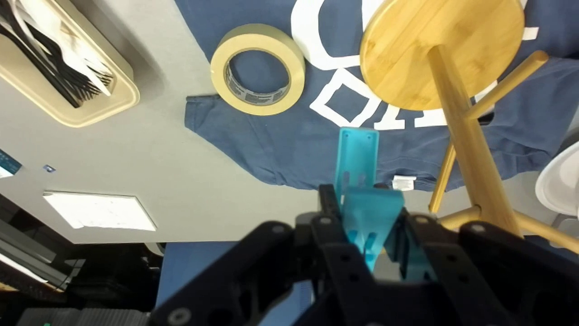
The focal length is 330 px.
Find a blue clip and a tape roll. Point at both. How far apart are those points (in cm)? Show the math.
Blue clip: at (371, 205), depth ≈ 13.9 cm
Tape roll: at (252, 36), depth ≈ 36.1 cm
Gap in the image plane ≈ 17.3 cm
Depth gap = 36.1 − 13.9 = 22.2 cm
Distance = √(gap in the image plane² + depth gap²) = √(17.3² + 22.2²) = 28.1 cm
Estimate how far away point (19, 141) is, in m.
0.59
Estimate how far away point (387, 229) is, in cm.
13.9
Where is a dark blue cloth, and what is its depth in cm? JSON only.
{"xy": [282, 145], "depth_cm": 51.7}
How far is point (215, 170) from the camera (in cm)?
60.1
